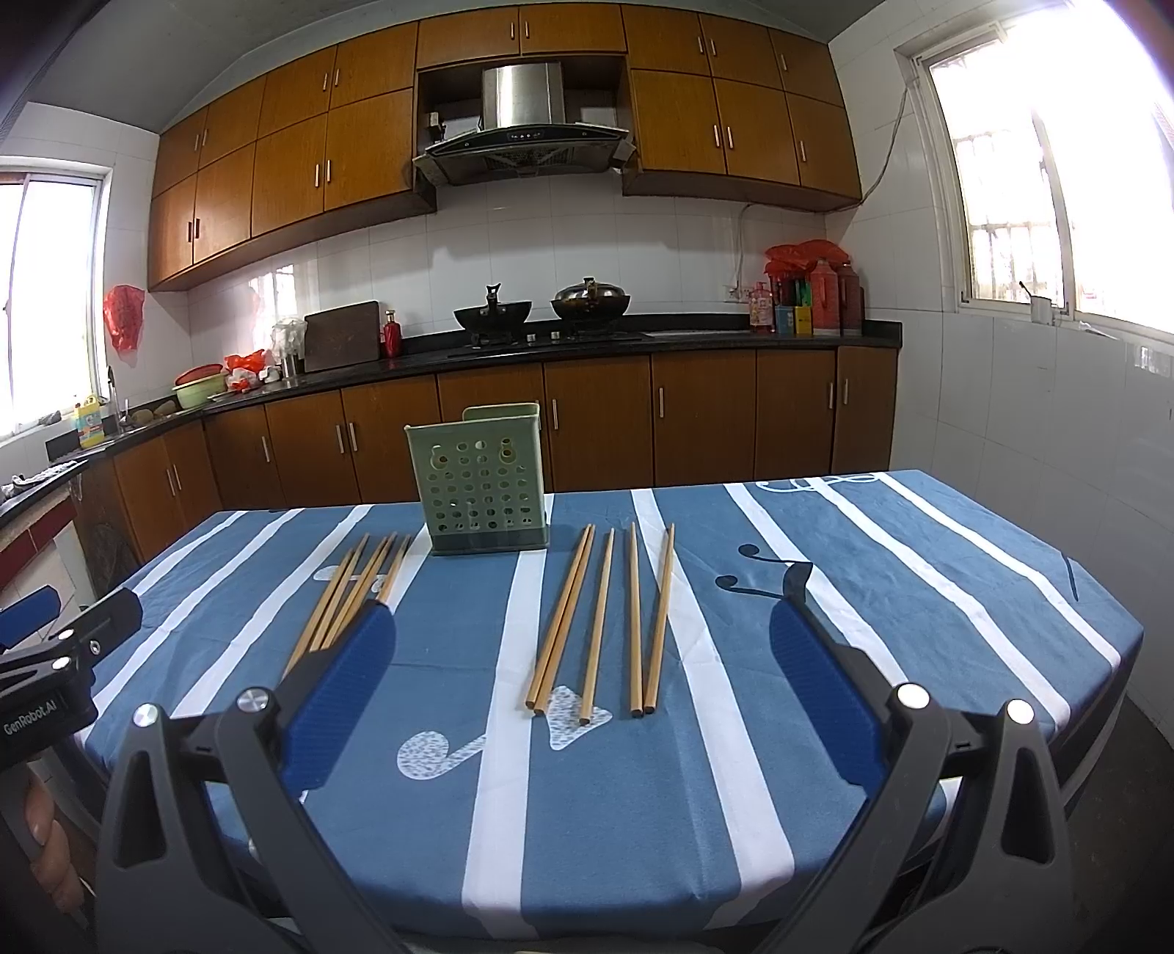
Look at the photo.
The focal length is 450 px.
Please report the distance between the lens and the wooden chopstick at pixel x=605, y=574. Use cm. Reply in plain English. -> The estimated depth of the wooden chopstick at pixel x=605, y=574 from the camera is 41.4 centimetres.
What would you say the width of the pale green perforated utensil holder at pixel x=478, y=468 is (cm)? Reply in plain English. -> In reality, the pale green perforated utensil holder at pixel x=478, y=468 is 12.9 centimetres wide.
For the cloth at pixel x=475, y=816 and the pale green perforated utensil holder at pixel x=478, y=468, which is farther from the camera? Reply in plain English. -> Given the cloth at pixel x=475, y=816 and the pale green perforated utensil holder at pixel x=478, y=468, the farther one from the lens is the pale green perforated utensil holder.
